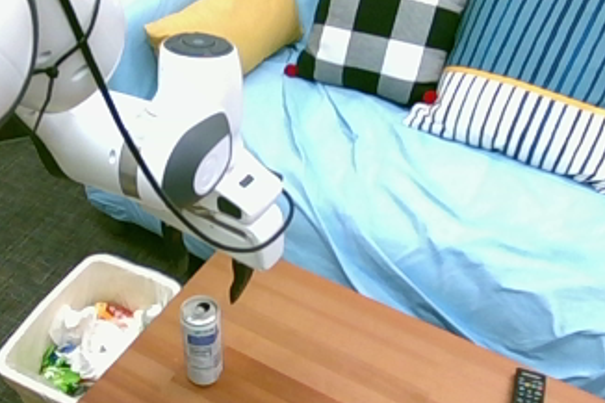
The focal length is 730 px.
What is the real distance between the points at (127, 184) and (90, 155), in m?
0.045
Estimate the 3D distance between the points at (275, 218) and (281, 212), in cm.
1.1
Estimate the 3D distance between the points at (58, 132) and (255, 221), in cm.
23.2
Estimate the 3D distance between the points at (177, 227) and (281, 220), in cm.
15.3
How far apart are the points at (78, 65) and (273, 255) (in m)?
0.412
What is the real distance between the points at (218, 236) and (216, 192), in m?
0.088
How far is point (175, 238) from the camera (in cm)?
93.1
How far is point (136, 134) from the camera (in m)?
0.670
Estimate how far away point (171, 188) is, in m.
0.673
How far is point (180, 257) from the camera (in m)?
0.950
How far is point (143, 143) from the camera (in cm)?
66.7
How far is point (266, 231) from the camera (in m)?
0.801
